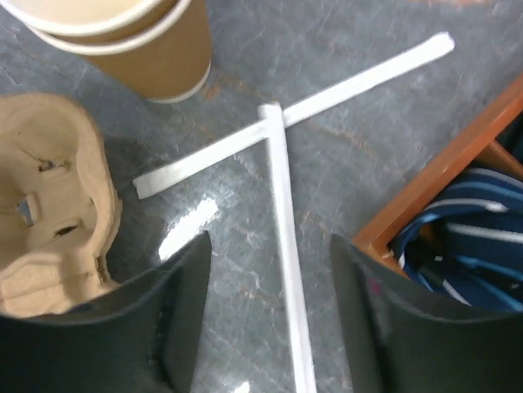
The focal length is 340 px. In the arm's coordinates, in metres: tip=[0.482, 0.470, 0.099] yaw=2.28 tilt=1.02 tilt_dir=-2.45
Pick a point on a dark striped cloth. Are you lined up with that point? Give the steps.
Dark striped cloth: at (493, 221)
Spot straight below the gripper: (269, 245)
Error right in the picture ≈ 0.105 m
Error up in the picture ≈ 0.009 m
Picture right, in the arm's axes = (cos(yaw), sin(yaw)) = (cos(2.28), sin(2.28)) = (-0.651, 0.759)
Picture up, in the arm's axes = (-sin(yaw), cos(yaw)) = (-0.759, -0.651)
Move = error right * picture right + error up * picture up = 0.105 * (-0.651, 0.759) + 0.009 * (-0.759, -0.651) = (-0.075, 0.074) m
New position = tip + move = (0.482, 0.470) + (-0.075, 0.074) = (0.407, 0.544) m
Distance to move = sqrt((-0.075)^2 + 0.074^2) = 0.105 m
Lined up (within 0.02 m)? 0.105 >= 0.02, so no
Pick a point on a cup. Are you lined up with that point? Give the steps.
Cup: at (164, 61)
Spot straight below the gripper: (269, 245)
Error right in the picture ≈ -0.054 m
Error up in the picture ≈ 0.092 m
Picture right, in the arm's axes = (cos(yaw), sin(yaw)) = (cos(2.28), sin(2.28)) = (-0.651, 0.759)
Picture up, in the arm's axes = (-sin(yaw), cos(yaw)) = (-0.759, -0.651)
Move = error right * picture right + error up * picture up = -0.054 * (-0.651, 0.759) + 0.092 * (-0.759, -0.651) = (-0.035, -0.101) m
New position = tip + move = (0.482, 0.470) + (-0.035, -0.101) = (0.447, 0.369) m
Distance to move = sqrt((-0.035)^2 + (-0.101)^2) = 0.107 m
Lined up (within 0.02 m)? 0.107 >= 0.02, so no
